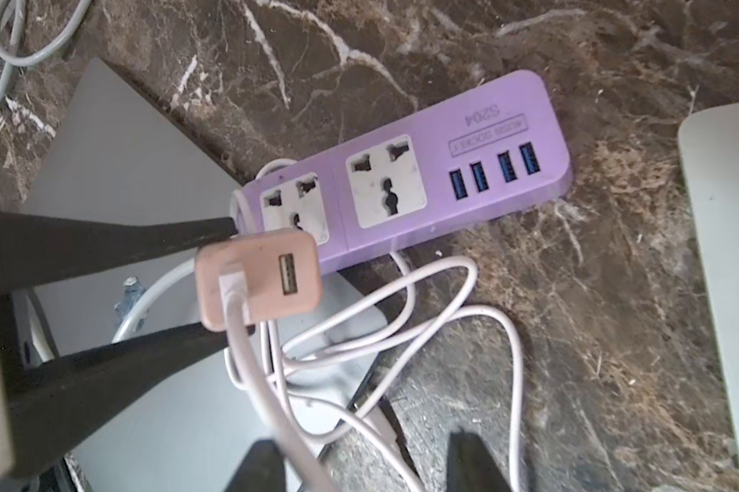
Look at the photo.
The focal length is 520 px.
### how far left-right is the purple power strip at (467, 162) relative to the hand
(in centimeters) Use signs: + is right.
+4.3

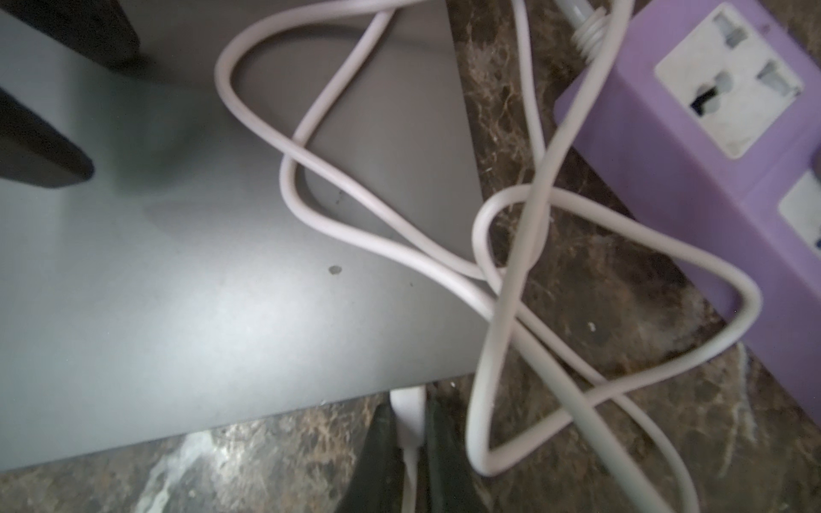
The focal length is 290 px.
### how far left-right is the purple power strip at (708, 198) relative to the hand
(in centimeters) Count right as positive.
+8.6

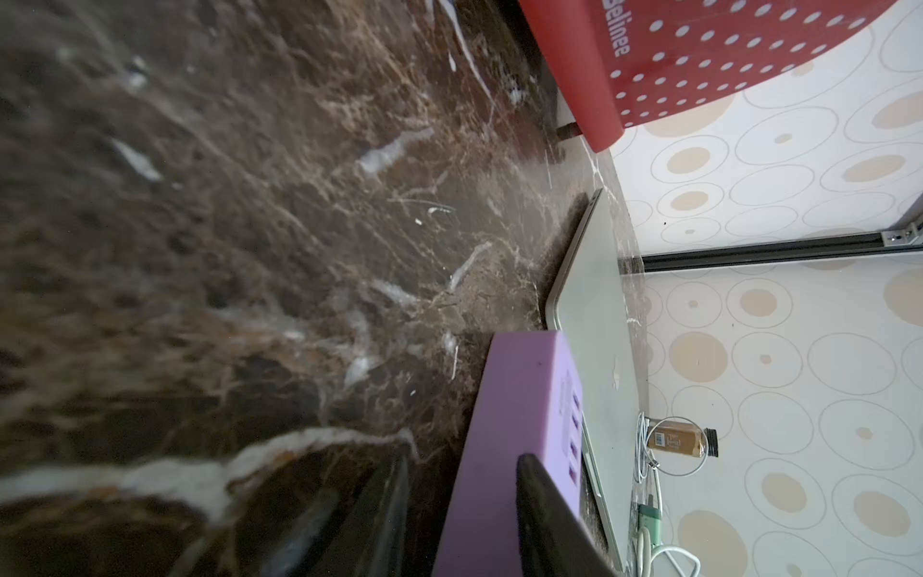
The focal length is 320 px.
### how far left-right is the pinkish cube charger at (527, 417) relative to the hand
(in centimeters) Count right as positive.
+2.5

